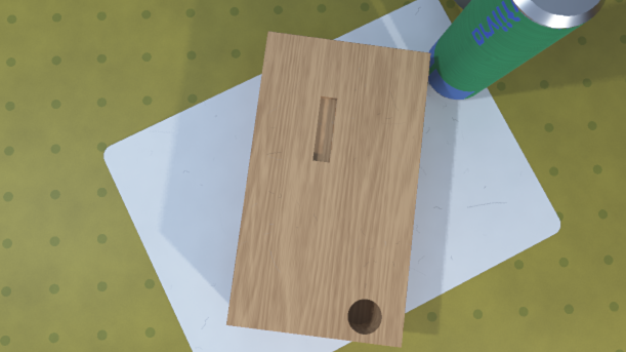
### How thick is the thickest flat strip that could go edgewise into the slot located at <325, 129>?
1.2 centimetres

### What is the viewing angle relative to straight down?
7 degrees

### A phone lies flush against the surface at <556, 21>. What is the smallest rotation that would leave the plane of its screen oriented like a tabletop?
44 degrees

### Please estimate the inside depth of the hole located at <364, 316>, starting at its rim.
2.6 centimetres

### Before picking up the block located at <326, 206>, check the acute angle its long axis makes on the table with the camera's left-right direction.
83 degrees

